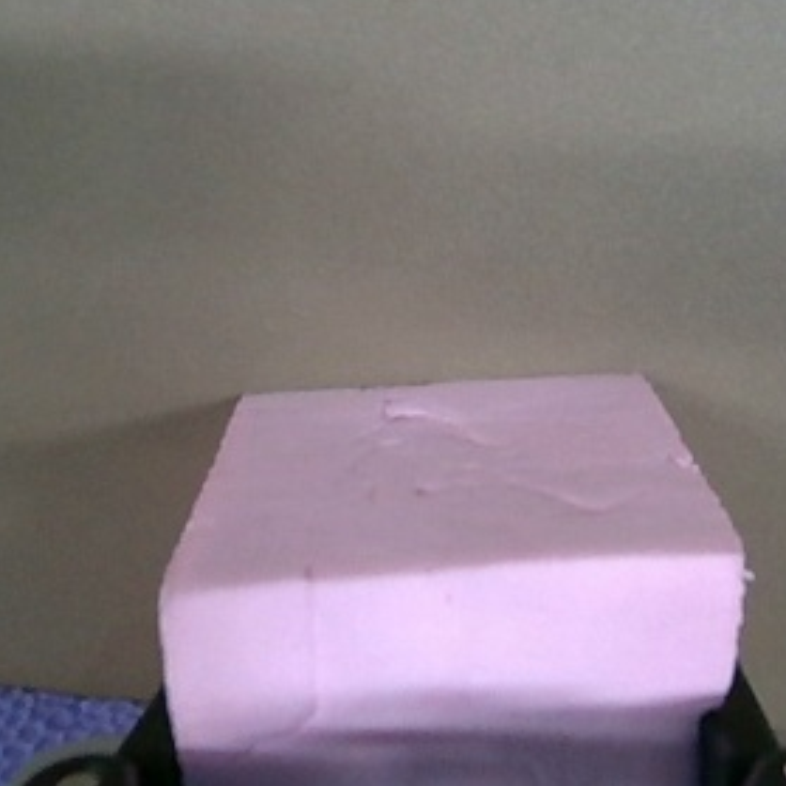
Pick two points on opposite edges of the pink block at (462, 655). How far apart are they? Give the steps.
Actual span ≈ 5.8 cm
Edges: (164, 655), (733, 655)
Apparent span = 733 - 164 = 569 px
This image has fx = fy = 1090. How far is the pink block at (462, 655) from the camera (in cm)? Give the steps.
Distance from the camera = focal length · actual span / apparent span = 1090 · 5.8 / 569 = 11.1 cm
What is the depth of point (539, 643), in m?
0.107
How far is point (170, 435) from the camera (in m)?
0.170
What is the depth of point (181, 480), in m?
0.172
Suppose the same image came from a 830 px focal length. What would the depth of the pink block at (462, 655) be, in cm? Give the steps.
Distance from the camera = focal length · actual span / apparent span = 830 · 5.8 / 569 = 8.5 cm
